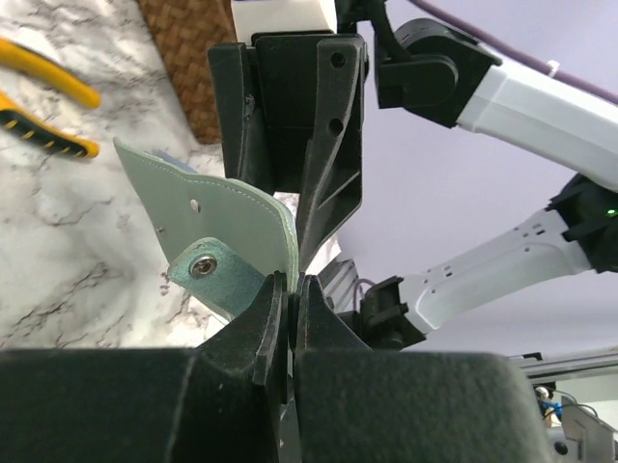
Prompt: the depth at point (484, 124)?
A. 51.8 centimeters
B. 17.0 centimeters
C. 9.7 centimeters
D. 29.7 centimeters
Response: D

Prompt: is point (158, 290) closer than 12 centimeters to the camera
A. Yes
B. No
Response: B

Prompt: Looking at this photo, what's the depth of point (218, 133)?
A. 38.1 centimeters
B. 74.0 centimeters
Response: A

Prompt: Find the distance between point (364, 129) and the camera.
A. 211.5 centimeters
B. 75.7 centimeters
C. 45.3 centimeters
D. 126.5 centimeters
Response: B

Prompt: What's the spatial distance between point (158, 290) and point (484, 124)?
A. 14.1 centimeters
B. 28.3 centimeters
Response: B

